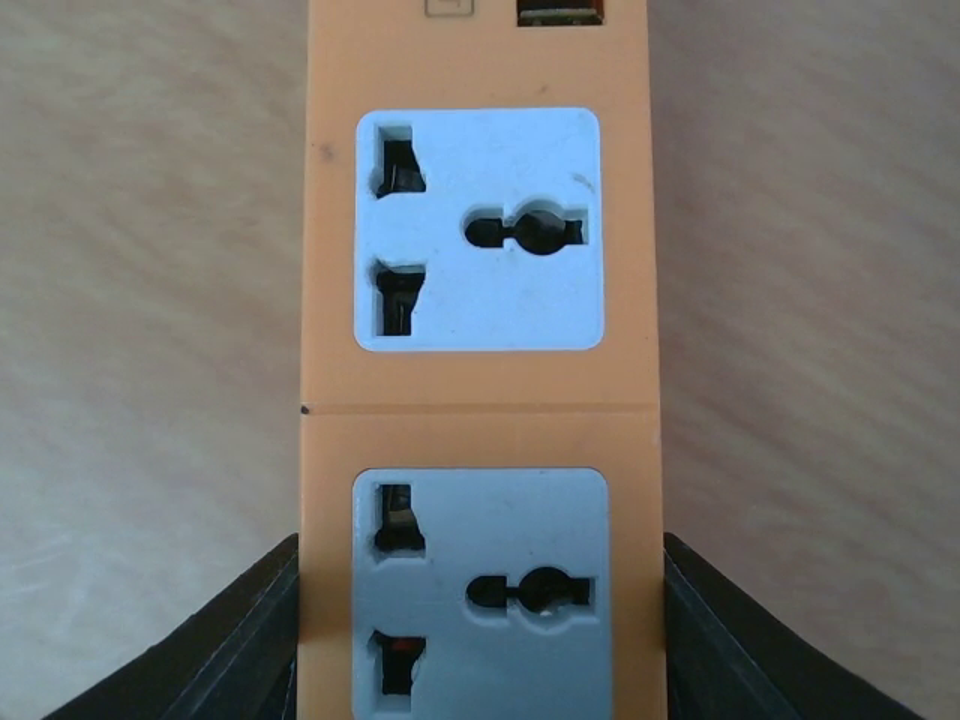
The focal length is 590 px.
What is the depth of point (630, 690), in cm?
7.7
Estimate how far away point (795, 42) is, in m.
0.117
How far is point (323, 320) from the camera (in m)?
0.079
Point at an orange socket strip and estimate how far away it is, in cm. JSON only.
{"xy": [581, 408], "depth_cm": 7.7}
